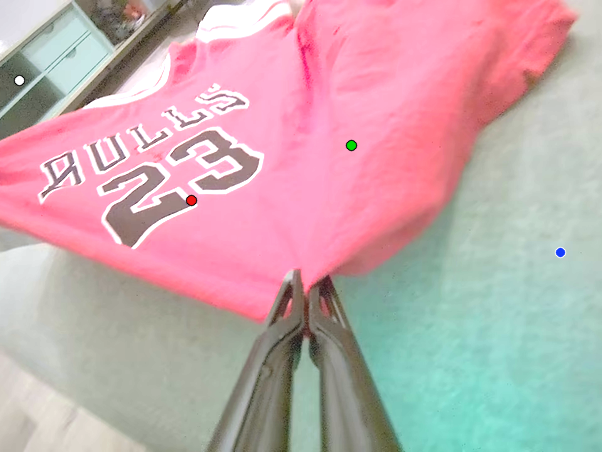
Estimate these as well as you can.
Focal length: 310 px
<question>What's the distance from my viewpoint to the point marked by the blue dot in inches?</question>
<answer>Roughly 4.7 in.</answer>
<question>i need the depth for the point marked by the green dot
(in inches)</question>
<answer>I'd estimate 5.4 in.</answer>
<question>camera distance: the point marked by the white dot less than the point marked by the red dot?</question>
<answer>no</answer>
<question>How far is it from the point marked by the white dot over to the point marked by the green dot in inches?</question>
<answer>The distance is about 100.6 in.</answer>
